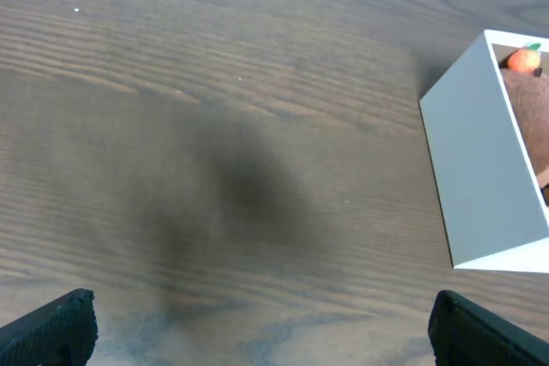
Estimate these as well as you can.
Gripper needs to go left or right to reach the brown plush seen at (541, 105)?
right
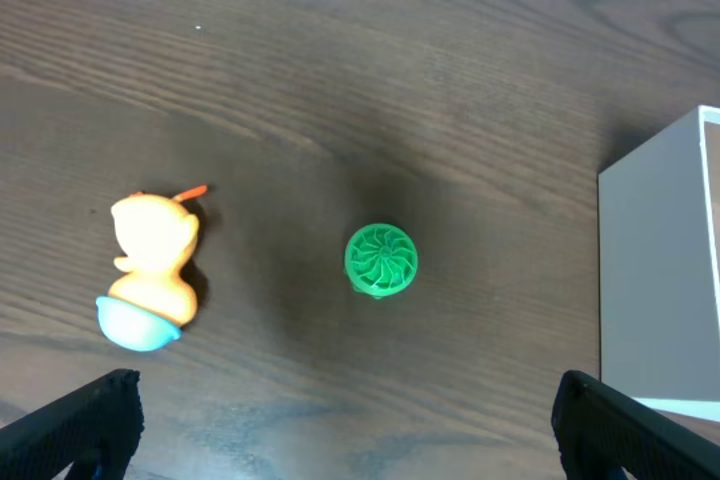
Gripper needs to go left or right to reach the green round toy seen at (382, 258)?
right
